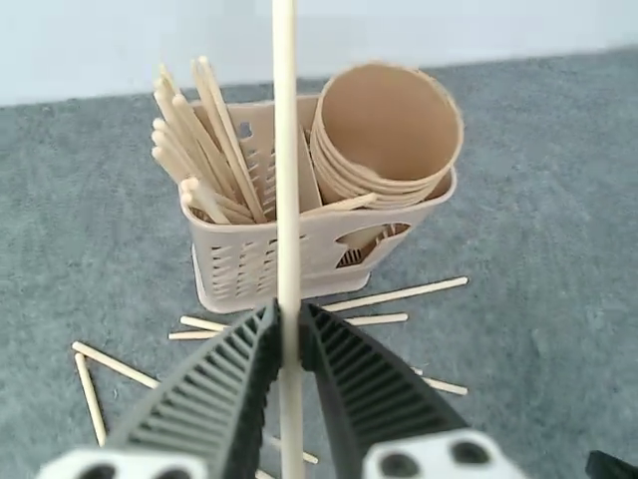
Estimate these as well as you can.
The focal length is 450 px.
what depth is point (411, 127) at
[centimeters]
Its depth is about 26.2 cm.
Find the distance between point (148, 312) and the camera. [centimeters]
That's 34.4 cm.
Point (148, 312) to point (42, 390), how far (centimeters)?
8.4 cm
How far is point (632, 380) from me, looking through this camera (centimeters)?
I'd estimate 40.2 cm.
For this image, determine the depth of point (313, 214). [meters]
About 0.229 m from the camera.
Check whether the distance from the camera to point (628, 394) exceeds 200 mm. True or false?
true
